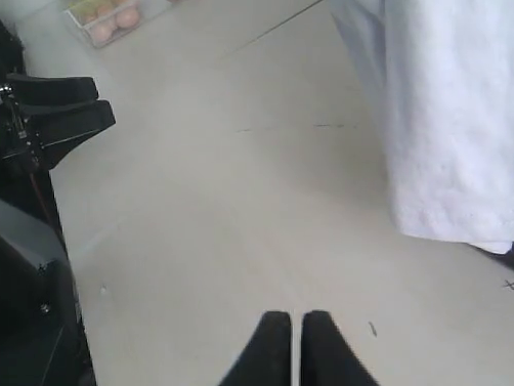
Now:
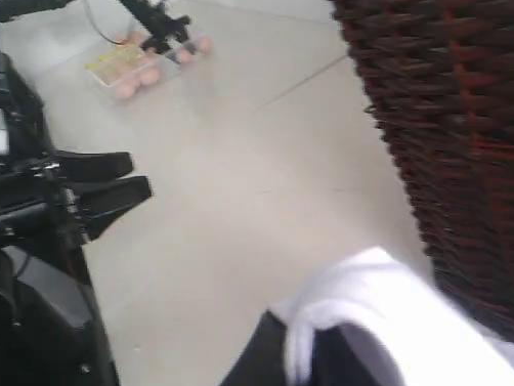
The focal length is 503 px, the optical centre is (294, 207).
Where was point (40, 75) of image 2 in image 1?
[21, 19]
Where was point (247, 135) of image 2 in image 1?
[228, 74]
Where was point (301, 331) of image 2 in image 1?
moved
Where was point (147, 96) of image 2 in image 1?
[128, 37]
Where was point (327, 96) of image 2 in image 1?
[313, 32]
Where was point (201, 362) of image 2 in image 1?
[167, 302]
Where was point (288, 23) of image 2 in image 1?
out of view
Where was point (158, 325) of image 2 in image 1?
[125, 265]
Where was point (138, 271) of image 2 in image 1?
[108, 213]
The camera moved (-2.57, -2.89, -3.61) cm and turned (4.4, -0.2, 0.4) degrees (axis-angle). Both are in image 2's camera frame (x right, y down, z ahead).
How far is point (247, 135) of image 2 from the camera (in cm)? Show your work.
In image 1: (228, 74)
Lens distortion: small
Corrected for the turn = (228, 74) rotated by (-4.4, 0.2, -0.4) degrees = (230, 115)
Disparity in y = 115 - 135 = -20 px
Pixels from centre = 115 - 207 = -92 px
Depth = (focal length * move down - pixels from centre * move ahead) / disparity = (503 * (-2.89) - (-92) * (-3.61)) / (-20) = (-1453.67 - 332.12) / (-20) = -1785.79 / (-20) = 89.3 cm
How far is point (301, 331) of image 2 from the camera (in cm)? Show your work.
In image 1: it moved, so can't triangulate
Estimated depth ≈ 10.4 cm
